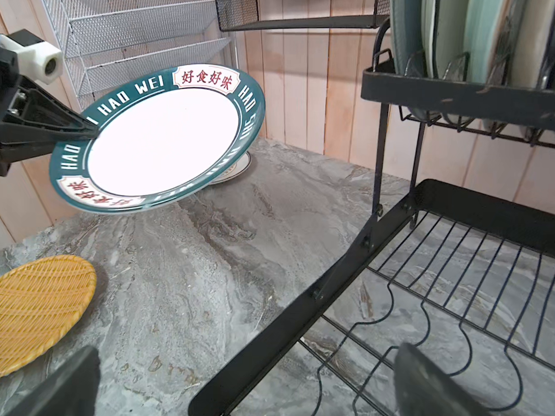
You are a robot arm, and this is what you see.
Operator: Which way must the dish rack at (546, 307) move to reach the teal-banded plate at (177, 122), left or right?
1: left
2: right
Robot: 1
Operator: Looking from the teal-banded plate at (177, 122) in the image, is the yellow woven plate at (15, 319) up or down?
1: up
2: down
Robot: 2
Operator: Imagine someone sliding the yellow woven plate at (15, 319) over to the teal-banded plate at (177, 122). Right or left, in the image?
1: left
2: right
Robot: 2
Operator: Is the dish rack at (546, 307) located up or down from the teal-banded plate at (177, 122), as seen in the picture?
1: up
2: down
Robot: 2
